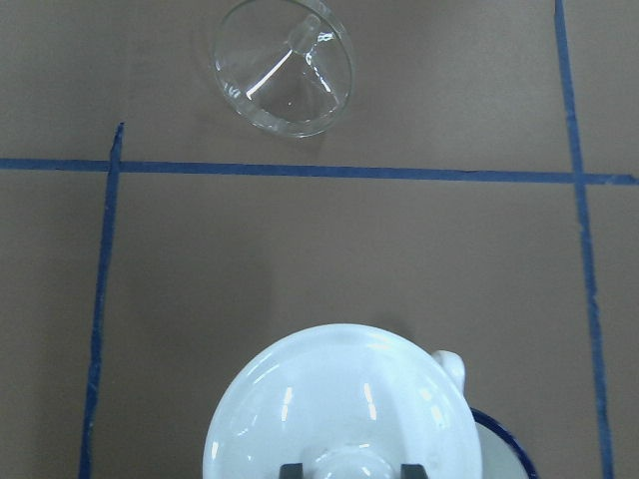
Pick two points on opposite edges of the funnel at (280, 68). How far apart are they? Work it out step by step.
True span ≈ 12.5 cm
Edge pixels: (214, 68), (352, 68)
Span in the image = 352 - 214 = 138 px
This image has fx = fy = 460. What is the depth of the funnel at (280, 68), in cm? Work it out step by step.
Distance from the camera = focal length · true span / span in the image = 460 · 12.5 / 138 = 41.7 cm
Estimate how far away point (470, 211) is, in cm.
39.4
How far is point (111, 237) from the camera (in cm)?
38.7
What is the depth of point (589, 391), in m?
0.368
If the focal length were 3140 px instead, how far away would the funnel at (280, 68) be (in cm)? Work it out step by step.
Distance from the camera = focal length · true span / span in the image = 3140 · 12.5 / 138 = 284.4 cm
